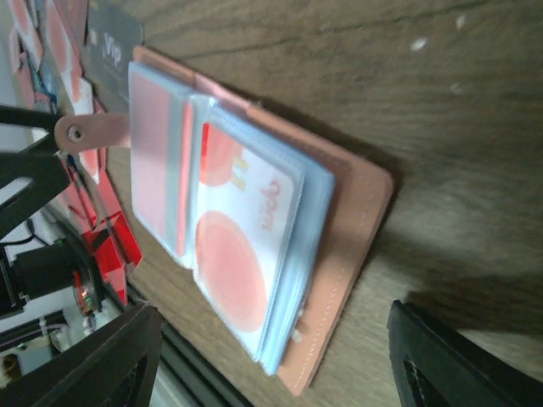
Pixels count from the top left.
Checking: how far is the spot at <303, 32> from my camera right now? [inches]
3.9 inches.

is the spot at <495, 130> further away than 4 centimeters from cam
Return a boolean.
True

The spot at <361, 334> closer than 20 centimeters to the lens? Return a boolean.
True

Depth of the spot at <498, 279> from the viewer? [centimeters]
7.5 centimeters.

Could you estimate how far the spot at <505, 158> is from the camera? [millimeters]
69 millimeters.

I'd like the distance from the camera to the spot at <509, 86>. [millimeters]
65 millimeters.

